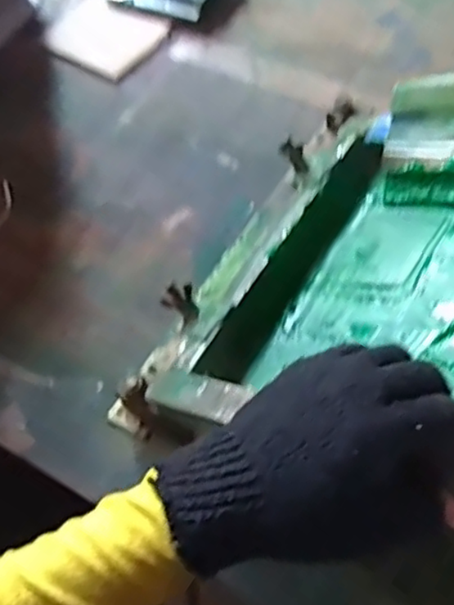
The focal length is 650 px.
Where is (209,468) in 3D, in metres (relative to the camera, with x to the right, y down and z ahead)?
(-0.007, 0.083, 0.334)

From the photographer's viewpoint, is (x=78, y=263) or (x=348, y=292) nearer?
(x=348, y=292)

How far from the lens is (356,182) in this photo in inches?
24.11

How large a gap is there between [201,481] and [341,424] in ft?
0.254

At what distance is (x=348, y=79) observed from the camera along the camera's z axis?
76.1 cm

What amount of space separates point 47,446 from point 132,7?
0.586 m

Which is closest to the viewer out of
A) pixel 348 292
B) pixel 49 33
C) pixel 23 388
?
pixel 348 292

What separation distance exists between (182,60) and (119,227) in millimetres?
270

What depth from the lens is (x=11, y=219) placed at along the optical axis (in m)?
0.722

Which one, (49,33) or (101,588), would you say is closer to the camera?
(101,588)

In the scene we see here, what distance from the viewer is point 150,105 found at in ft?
2.608

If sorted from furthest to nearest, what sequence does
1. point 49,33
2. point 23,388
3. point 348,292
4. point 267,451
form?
point 49,33, point 23,388, point 348,292, point 267,451

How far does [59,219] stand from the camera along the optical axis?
70.7 cm

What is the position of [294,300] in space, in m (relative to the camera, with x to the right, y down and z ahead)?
(0.059, -0.002, 0.554)

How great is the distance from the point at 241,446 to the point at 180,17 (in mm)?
674

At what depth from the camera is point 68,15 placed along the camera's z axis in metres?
0.901

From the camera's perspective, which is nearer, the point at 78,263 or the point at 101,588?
the point at 101,588

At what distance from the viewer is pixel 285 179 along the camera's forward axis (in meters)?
0.668

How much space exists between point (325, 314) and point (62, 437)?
249 millimetres

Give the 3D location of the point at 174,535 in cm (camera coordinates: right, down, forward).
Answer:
(-2.3, 11.0, 32.2)

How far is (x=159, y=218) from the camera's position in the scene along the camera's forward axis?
699mm

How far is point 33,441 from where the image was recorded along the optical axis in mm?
587

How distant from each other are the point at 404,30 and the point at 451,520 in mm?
675
